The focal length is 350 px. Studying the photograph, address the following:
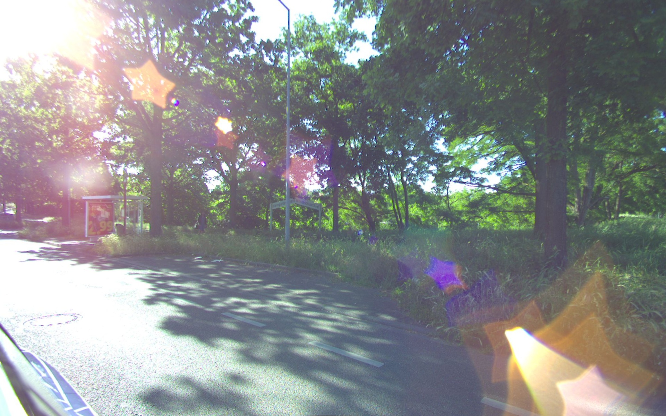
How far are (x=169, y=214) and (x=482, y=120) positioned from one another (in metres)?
30.2

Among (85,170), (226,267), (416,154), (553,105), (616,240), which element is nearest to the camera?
(553,105)

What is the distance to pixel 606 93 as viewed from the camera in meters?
4.38

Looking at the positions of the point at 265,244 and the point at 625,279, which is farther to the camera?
the point at 265,244

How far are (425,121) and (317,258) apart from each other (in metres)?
5.29

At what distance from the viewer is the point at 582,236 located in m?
12.0

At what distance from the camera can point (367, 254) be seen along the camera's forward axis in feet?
26.3

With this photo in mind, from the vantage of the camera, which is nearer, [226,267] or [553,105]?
[553,105]

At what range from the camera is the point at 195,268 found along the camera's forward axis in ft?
32.9

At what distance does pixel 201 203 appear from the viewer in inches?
1292

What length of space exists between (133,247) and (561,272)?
1343 centimetres

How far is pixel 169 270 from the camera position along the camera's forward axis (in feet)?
32.2

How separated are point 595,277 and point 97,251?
50.5 feet

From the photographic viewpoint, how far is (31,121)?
23856 millimetres

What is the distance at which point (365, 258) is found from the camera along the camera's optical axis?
780cm

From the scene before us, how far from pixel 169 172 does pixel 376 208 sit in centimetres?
1915

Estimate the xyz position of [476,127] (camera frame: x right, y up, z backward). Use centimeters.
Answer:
(344, 178, -800)

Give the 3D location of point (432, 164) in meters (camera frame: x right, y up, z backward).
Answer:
(6.84, 2.68, -22.56)

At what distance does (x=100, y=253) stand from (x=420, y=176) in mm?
20810

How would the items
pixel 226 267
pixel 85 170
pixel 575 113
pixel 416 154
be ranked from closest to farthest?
pixel 575 113 < pixel 226 267 < pixel 416 154 < pixel 85 170

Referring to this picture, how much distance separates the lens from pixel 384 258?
7765 millimetres

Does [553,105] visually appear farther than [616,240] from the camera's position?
No

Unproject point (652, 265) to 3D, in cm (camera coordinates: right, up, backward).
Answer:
(529, -93, -564)
